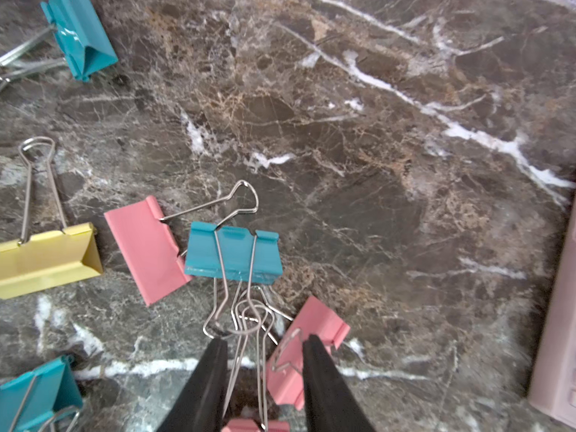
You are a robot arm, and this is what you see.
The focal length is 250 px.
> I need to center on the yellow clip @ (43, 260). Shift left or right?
left
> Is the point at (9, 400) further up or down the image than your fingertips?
down
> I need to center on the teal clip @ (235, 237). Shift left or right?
left
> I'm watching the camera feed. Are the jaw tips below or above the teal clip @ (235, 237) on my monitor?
below
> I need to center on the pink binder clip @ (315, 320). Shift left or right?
right
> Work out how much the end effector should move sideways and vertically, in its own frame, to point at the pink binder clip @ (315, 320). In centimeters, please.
right by 2.9 cm, then down by 2.8 cm
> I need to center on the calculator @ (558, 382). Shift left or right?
right
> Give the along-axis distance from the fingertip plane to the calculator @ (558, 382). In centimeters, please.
2.6 cm
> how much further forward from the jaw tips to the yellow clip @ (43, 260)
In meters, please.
0.043 m
